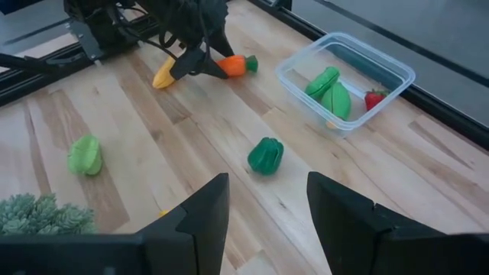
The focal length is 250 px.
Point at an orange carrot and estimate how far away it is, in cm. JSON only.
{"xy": [234, 64], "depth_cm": 48.8}
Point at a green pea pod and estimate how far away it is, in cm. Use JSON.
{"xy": [335, 101], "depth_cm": 39.2}
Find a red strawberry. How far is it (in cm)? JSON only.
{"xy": [374, 96], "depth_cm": 41.4}
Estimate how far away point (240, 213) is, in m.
0.355
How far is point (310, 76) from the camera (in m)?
0.494
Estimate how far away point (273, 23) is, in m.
0.607
